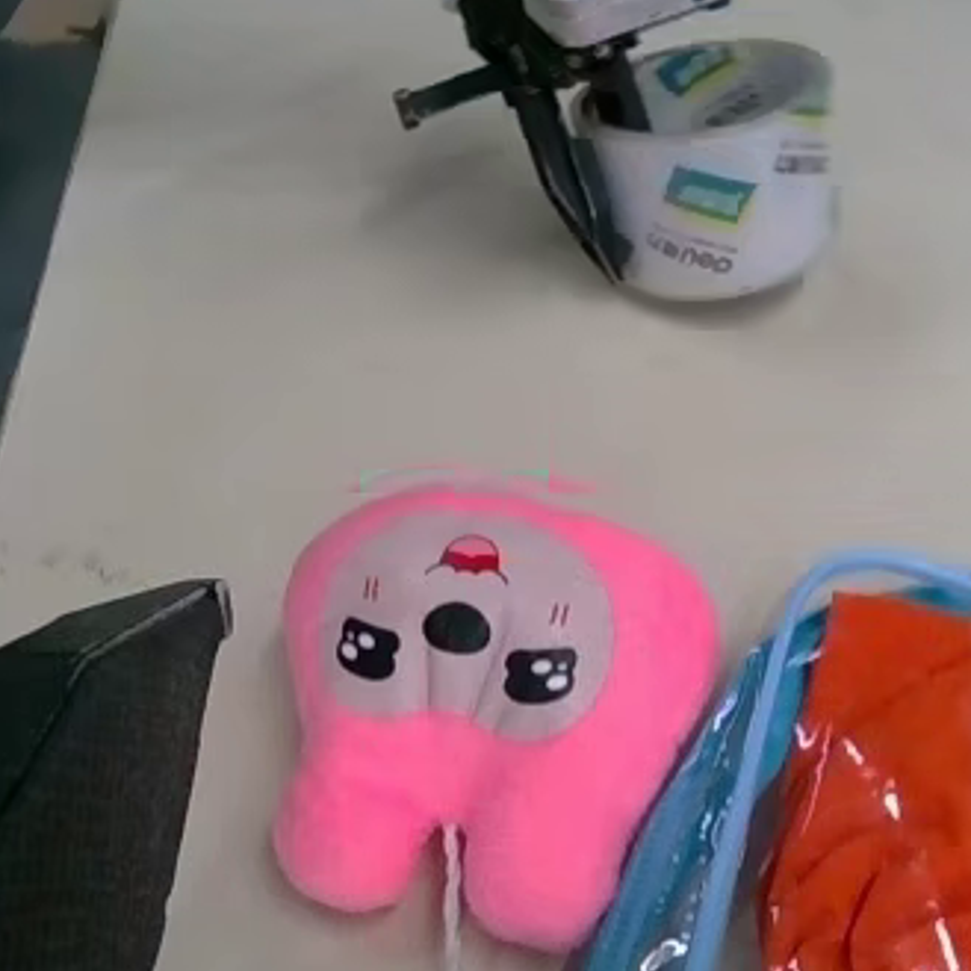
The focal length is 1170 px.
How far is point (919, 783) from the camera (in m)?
0.240
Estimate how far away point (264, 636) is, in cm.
29.4
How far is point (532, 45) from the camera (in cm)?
35.4
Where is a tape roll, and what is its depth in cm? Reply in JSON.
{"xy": [721, 193], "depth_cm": 37.1}
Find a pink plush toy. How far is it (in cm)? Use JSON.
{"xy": [500, 656], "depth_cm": 23.4}
